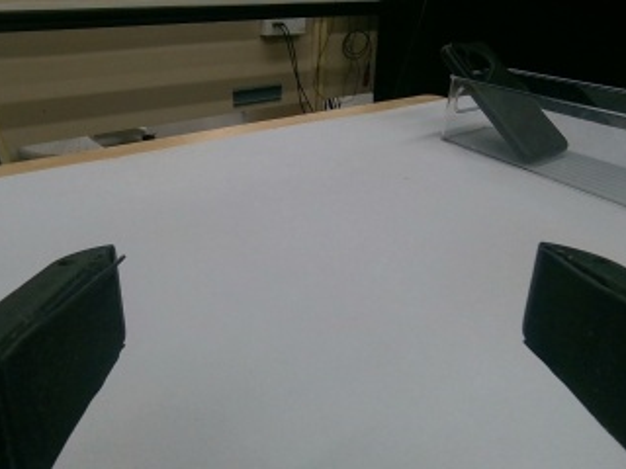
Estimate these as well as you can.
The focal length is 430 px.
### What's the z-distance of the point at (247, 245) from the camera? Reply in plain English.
The depth of the point at (247, 245) is 305 millimeters.

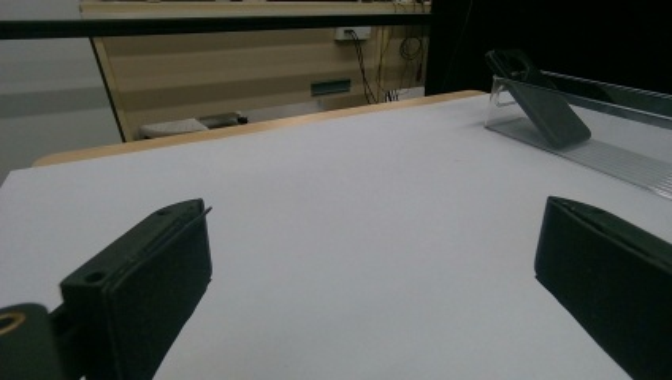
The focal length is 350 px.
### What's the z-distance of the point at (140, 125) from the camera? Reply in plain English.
The depth of the point at (140, 125) is 1348 millimeters.

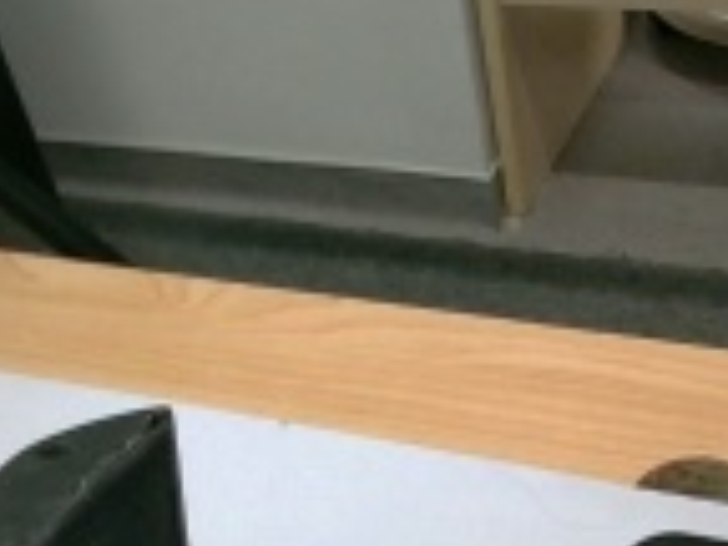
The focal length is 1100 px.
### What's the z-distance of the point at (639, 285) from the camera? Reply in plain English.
The depth of the point at (639, 285) is 1462 millimeters.

